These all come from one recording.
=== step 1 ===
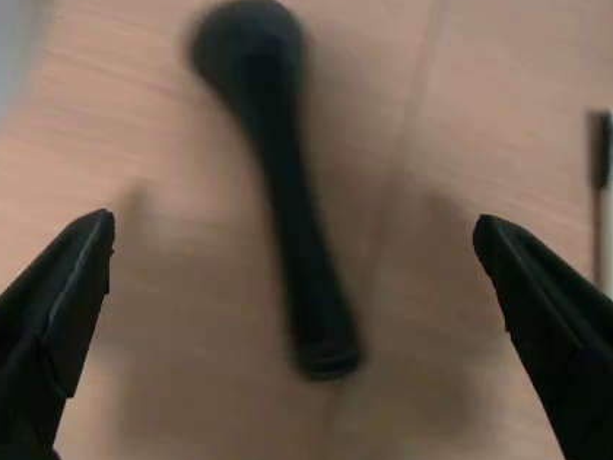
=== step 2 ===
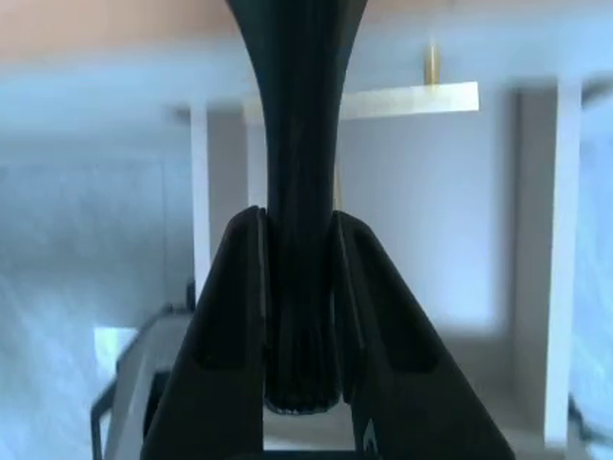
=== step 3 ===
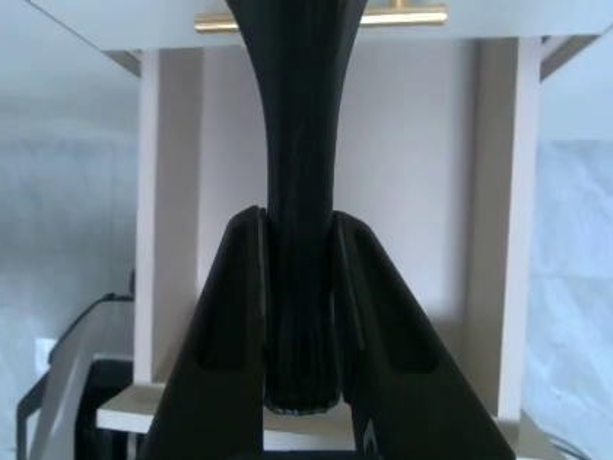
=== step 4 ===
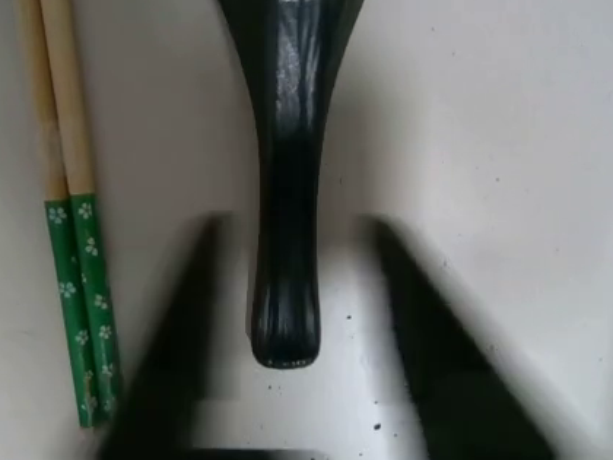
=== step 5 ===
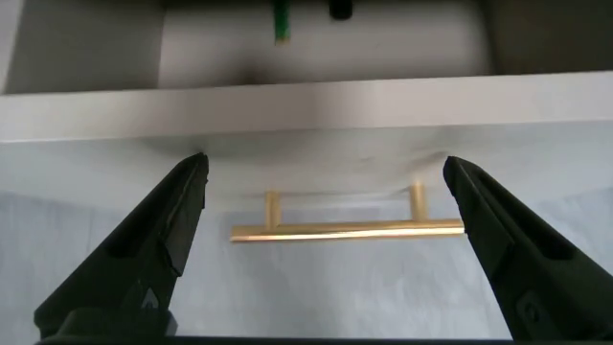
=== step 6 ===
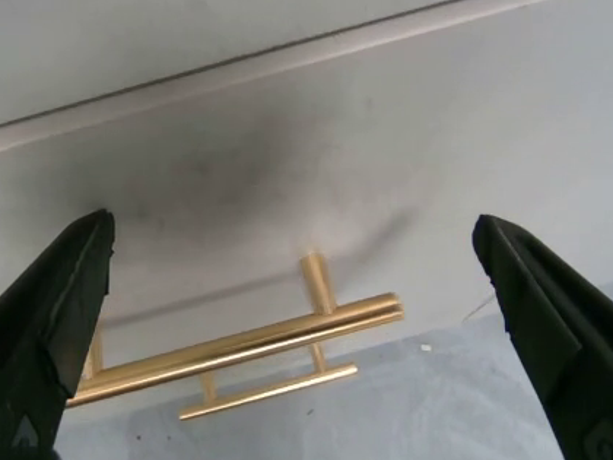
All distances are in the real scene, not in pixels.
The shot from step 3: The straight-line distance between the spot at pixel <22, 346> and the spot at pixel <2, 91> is 79.9cm.
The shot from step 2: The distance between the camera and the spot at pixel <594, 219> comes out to 92.3cm.
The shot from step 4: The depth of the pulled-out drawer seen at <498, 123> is 15.7cm.
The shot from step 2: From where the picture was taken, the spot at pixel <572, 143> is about 45.8cm away.
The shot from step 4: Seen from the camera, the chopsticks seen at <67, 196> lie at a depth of 14.1cm.
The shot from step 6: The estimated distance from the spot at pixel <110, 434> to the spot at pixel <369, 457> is 34.6cm.
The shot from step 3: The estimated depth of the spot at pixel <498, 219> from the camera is 48.2cm.
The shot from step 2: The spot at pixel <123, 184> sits 111.0cm from the camera.
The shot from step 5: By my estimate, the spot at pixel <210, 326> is 63.2cm from the camera.
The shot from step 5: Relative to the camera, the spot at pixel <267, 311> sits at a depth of 60.5cm.
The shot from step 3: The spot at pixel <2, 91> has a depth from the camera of 49.0cm.
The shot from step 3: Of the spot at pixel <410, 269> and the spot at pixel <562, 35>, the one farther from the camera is the spot at pixel <410, 269>.
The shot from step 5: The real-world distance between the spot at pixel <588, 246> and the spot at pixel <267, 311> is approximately 66.8cm.
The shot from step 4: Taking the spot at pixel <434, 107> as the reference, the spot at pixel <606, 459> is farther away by 4.8cm.
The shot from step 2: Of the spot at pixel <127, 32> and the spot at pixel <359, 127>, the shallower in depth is the spot at pixel <127, 32>.
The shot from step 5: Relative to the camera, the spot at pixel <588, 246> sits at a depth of 63.5cm.
